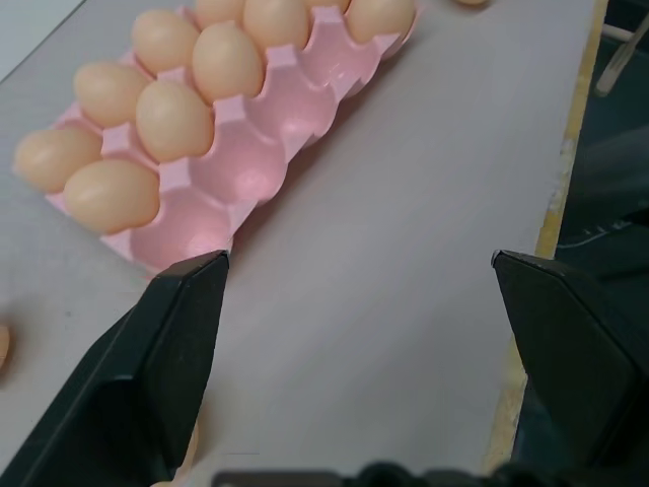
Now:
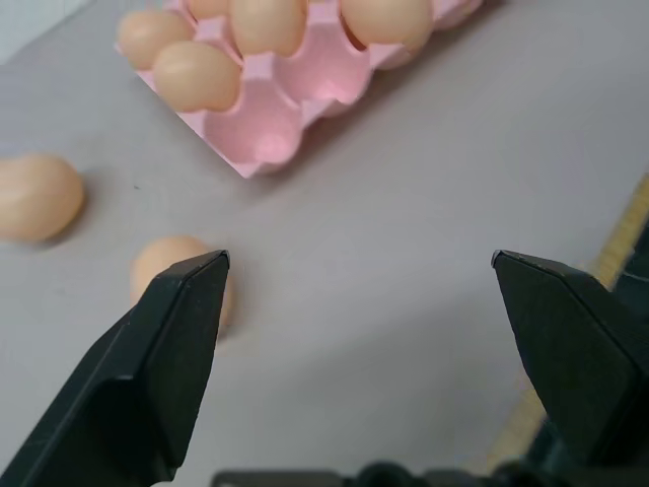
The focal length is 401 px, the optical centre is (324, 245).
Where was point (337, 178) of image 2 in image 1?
[275, 268]
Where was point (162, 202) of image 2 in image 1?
[101, 326]
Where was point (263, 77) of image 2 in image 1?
[181, 185]
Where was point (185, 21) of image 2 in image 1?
[88, 134]
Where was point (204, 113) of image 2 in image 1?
[128, 232]
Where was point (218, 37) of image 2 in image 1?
[127, 146]
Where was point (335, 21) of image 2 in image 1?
[242, 116]
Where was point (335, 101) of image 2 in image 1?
[259, 200]
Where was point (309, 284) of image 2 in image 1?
[270, 386]
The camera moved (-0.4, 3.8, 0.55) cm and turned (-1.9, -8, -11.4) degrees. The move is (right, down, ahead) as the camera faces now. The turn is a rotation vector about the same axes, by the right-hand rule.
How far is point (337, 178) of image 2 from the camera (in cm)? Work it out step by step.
Same point in image 1: (275, 268)
Lens distortion: small
Without the rotation = (275, 268) rotated by (1.9, 8, 11.4) degrees = (329, 250)
Disparity in y = 250 − 178 = 72 px
Pixels from centre = 250 − 245 = 5 px
Depth = (focal length × move down − pixels from centre × move ahead) ÷ disparity = (401 × 3.8 − 5 × 0.55) ÷ 72 = (1523.8 − 2.75) ÷ 72 = 1521.05 ÷ 72 = 21.1 cm
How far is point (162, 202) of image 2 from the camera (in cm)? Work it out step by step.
Same point in image 1: (101, 326)
Lens distortion: small
Without the rotation = (101, 326) rotated by (1.9, 8, 11.4) degrees = (161, 270)
Disparity in y = 270 − 202 = 68 px
Pixels from centre = 270 − 245 = 25 px
Depth = (focal length × move down − pixels from centre × move ahead) ÷ disparity = (401 × 3.8 − 25 × 0.55) ÷ 68 = (1523.8 − 13.75) ÷ 68 = 1510.05 ÷ 68 = 22.2 cm
